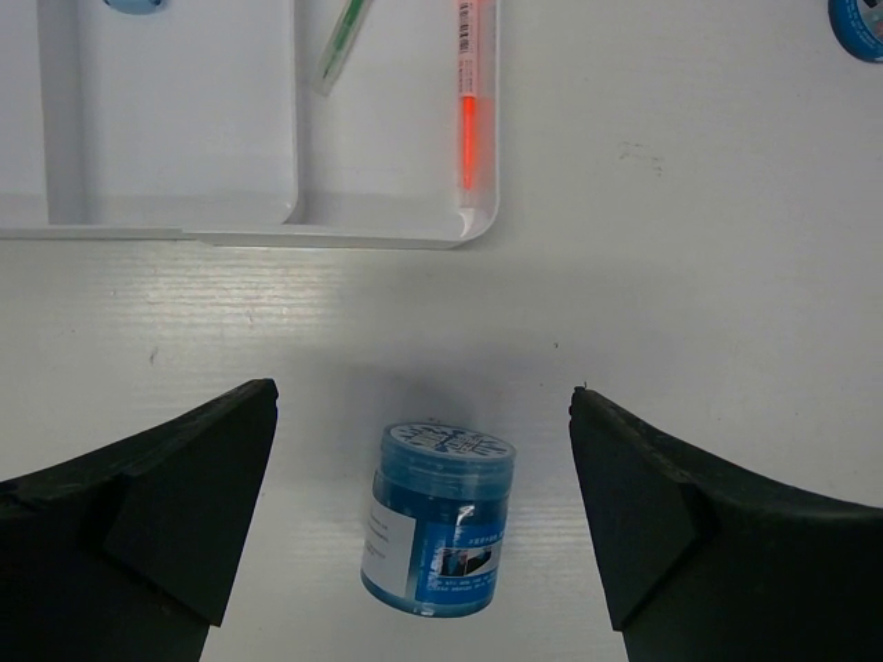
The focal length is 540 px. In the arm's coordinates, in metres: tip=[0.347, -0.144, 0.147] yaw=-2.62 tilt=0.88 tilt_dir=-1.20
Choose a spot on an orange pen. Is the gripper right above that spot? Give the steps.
Orange pen: at (467, 166)
Going straight down, the gripper lands at: (383, 364)
Offset right in the picture ≈ 0.040 m
Offset up in the picture ≈ 0.102 m
Picture right, in the arm's axes = (cos(yaw), sin(yaw)) = (cos(-2.62), sin(-2.62)) = (-0.867, -0.498)
Picture up, in the arm's axes = (-sin(yaw), cos(yaw)) = (0.498, -0.867)
Move = offset right × picture right + offset up × picture up = 0.040 × (-0.867, -0.498) + 0.102 × (0.498, -0.867) = (0.016, -0.108) m
Goal = tip + move = (0.347, -0.144) + (0.016, -0.108) = (0.363, -0.252) m
Length of the move = √(0.016² + (-0.108)²) = 0.109 m
Lined up (within 0.02 m)? 0.109 ≥ 0.02, so no
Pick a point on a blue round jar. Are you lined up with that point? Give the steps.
Blue round jar: at (443, 479)
Going straight down, the gripper lands at: (383, 364)
Offset right in the picture ≈ 0.021 m
Offset up in the picture ≈ -0.044 m
Picture right, in the arm's axes = (cos(yaw), sin(yaw)) = (cos(-2.62), sin(-2.62)) = (-0.867, -0.498)
Picture up, in the arm's axes = (-sin(yaw), cos(yaw)) = (0.498, -0.867)
Move = offset right × picture right + offset up × picture up = 0.021 × (-0.867, -0.498) + (-0.044) × (0.498, -0.867) = (-0.040, 0.028) m
Goal = tip + move = (0.347, -0.144) + (-0.040, 0.028) = (0.307, -0.116) m
Length of the move = √((-0.040)² + 0.028²) = 0.049 m
Lined up (within 0.02 m)? 0.049 ≥ 0.02, so no
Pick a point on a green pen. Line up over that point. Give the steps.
Green pen: at (348, 26)
Going straight down, the gripper lands at: (383, 364)
Offset right in the picture ≈ -0.019 m
Offset up in the picture ≈ 0.167 m
Picture right, in the arm's axes = (cos(yaw), sin(yaw)) = (cos(-2.62), sin(-2.62)) = (-0.867, -0.498)
Picture up, in the arm's axes = (-sin(yaw), cos(yaw)) = (0.498, -0.867)
Move = offset right × picture right + offset up × picture up = -0.019 × (-0.867, -0.498) + 0.167 × (0.498, -0.867) = (0.100, -0.135) m
Goal = tip + move = (0.347, -0.144) + (0.100, -0.135) = (0.447, -0.279) m
Length of the move = √(0.100² + (-0.135)²) = 0.168 m
Lined up before moving (within 0.02 m)? 0.168 ≥ 0.02, so no
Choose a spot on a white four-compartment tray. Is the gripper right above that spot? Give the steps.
White four-compartment tray: at (175, 123)
Going straight down, the gripper lands at: (383, 364)
Offset right in the picture ≈ -0.100 m
Offset up in the picture ≈ 0.115 m
Picture right, in the arm's axes = (cos(yaw), sin(yaw)) = (cos(-2.62), sin(-2.62)) = (-0.867, -0.498)
Picture up, in the arm's axes = (-sin(yaw), cos(yaw)) = (0.498, -0.867)
Move = offset right × picture right + offset up × picture up = -0.100 × (-0.867, -0.498) + 0.115 × (0.498, -0.867) = (0.144, -0.050) m
Goal = tip + move = (0.347, -0.144) + (0.144, -0.050) = (0.491, -0.194) m
Length of the move = √(0.144² + (-0.050)²) = 0.152 m
Lined up (within 0.02 m)? 0.152 ≥ 0.02, so no
